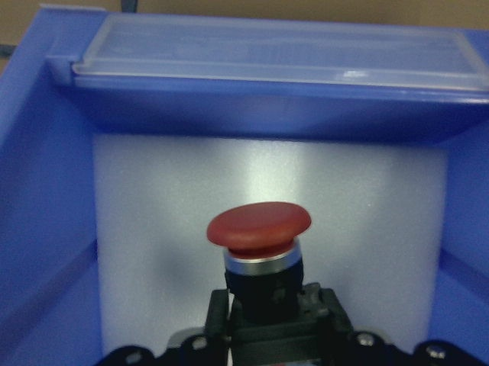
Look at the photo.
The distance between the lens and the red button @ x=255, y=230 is 13.9 cm.
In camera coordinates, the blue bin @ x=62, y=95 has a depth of 13.9 cm.
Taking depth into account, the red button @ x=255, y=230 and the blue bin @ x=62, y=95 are 9.2 cm apart.
